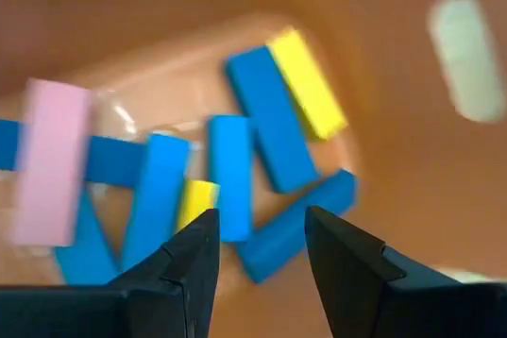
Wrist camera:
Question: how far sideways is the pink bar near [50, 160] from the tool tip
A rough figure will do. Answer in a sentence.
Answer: With respect to the gripper tips, the lateral displacement of the pink bar near [50, 160] is 9 cm left.

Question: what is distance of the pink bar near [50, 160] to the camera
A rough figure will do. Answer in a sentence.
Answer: In camera coordinates, the pink bar near [50, 160] has a depth of 14 cm.

